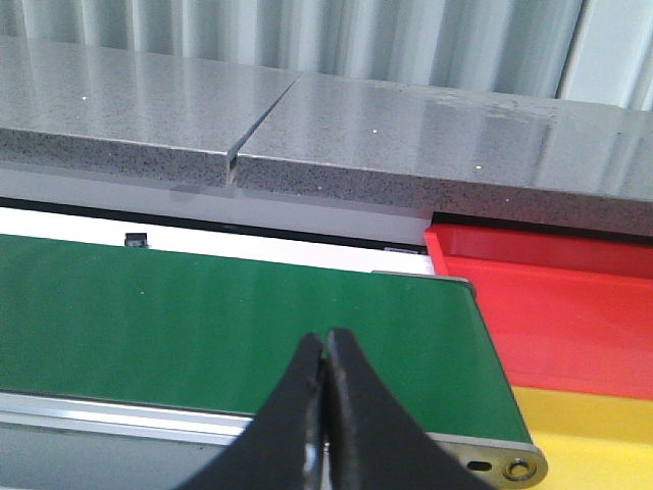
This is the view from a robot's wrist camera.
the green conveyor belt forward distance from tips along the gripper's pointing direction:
16.1 centimeters
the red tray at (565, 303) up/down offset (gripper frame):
16.6 centimeters down
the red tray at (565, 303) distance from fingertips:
44.4 centimeters
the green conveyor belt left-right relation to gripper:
left
